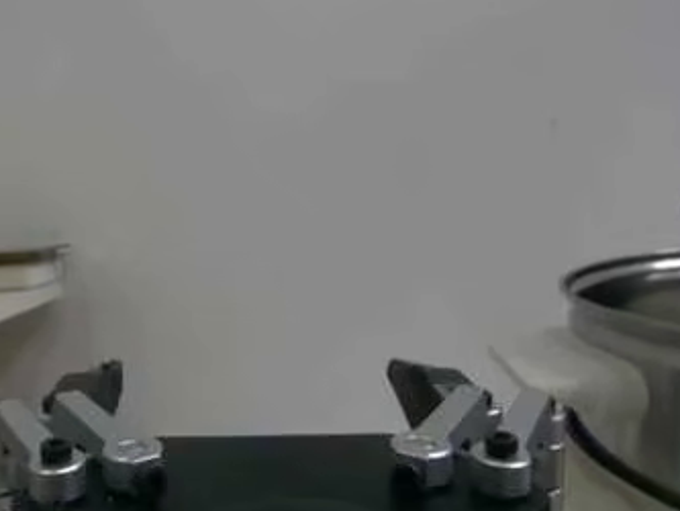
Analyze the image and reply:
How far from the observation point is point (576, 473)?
340 millimetres

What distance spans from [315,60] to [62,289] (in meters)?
0.38

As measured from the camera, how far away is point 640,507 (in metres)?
0.30

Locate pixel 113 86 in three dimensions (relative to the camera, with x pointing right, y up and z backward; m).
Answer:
(-0.252, 0.187, -0.713)

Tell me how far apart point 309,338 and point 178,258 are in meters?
0.17

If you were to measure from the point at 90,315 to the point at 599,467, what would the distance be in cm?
57.8

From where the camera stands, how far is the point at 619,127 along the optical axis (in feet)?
2.32

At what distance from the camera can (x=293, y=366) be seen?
743 mm

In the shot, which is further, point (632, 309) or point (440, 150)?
point (440, 150)

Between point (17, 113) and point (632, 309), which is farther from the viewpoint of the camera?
point (17, 113)

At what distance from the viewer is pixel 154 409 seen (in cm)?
75.2

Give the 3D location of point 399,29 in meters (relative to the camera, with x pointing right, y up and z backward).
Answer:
(0.058, 0.231, -0.700)

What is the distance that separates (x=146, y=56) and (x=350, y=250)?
0.31 meters

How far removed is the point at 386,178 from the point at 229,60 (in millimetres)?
210

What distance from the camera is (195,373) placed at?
29.40 inches

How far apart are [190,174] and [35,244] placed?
0.20m

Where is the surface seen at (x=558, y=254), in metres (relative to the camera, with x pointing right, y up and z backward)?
(0.213, 0.002, -0.723)

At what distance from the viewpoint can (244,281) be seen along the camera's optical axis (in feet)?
2.41

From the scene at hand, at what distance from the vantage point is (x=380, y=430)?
29.40 inches

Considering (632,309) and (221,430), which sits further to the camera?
(221,430)

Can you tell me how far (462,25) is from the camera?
0.70m
